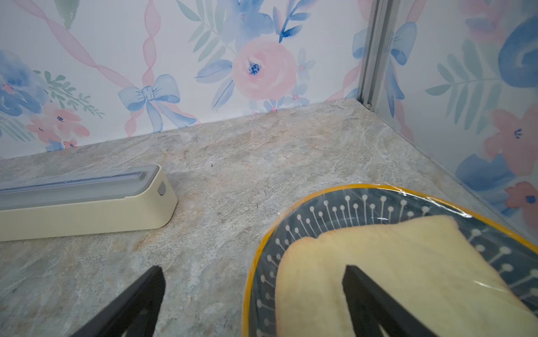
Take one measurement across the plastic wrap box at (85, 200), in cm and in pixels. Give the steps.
True size ≈ 6.8 cm
Edge pixels: (83, 179), (90, 234)
Apparent size = √((90 − 83)² + (234 − 179)²) = 55 px
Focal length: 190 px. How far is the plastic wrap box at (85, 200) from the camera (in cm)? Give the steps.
Depth = focal length × true size ÷ apparent size = 190 × 6.8 ÷ 55 = 23.5 cm
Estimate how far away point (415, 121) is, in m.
0.342
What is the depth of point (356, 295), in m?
0.084
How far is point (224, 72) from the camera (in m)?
0.430
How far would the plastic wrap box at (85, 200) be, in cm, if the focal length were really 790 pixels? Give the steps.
Depth = focal length × true size ÷ apparent size = 790 × 6.8 ÷ 55 = 97.7 cm
